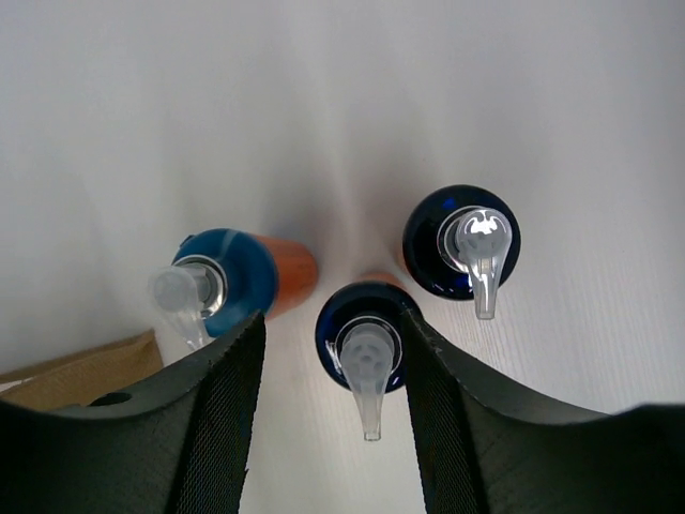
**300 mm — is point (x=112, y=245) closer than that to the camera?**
no

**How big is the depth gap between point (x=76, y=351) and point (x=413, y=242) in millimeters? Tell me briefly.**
Just about 166 mm.

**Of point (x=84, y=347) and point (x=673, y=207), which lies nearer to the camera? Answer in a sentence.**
Point (x=673, y=207) is nearer the lens.

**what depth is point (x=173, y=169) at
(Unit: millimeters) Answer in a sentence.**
The depth is 350 mm.

